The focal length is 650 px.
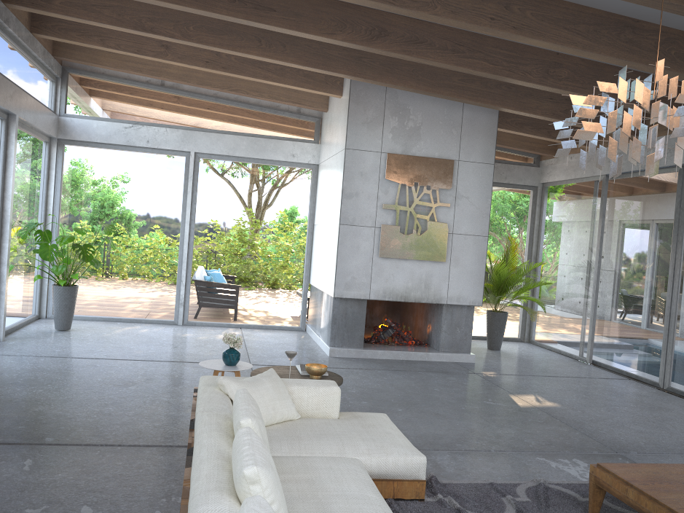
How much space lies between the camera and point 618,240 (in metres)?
9.05

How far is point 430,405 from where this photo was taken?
20.4 feet

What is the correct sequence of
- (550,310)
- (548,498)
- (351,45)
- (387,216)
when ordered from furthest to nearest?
(550,310) → (387,216) → (351,45) → (548,498)

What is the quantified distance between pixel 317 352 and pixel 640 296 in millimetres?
4308

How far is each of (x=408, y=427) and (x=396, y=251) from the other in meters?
3.35

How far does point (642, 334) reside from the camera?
8.40m

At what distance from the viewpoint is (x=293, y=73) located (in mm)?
8556

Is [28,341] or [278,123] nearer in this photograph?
[28,341]

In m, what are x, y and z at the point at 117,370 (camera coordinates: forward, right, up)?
(6.63, -2.31, -1.17)

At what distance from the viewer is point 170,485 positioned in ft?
12.5

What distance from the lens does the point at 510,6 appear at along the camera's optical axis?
5.48 meters

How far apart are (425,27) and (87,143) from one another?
221 inches

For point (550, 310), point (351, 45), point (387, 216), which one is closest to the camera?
point (351, 45)

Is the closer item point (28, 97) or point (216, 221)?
point (28, 97)

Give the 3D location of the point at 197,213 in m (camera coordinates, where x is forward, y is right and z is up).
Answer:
(10.03, -2.25, 0.66)

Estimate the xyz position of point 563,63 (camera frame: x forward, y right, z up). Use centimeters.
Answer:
(686, 234, 205)

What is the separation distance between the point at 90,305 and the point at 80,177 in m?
1.94

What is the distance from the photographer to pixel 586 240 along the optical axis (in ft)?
31.7

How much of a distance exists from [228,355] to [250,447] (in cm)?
216

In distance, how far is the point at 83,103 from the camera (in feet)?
31.6

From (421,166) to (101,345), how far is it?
4607mm

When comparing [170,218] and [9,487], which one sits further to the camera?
[170,218]

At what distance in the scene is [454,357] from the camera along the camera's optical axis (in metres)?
8.67
